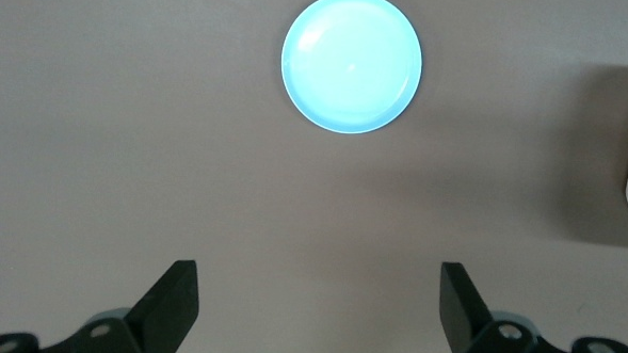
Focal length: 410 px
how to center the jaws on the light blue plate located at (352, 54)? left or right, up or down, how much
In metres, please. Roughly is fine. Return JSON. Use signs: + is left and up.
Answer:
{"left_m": -0.02, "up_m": 0.13}
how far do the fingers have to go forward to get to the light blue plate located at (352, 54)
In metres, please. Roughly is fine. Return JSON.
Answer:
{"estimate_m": 0.41}
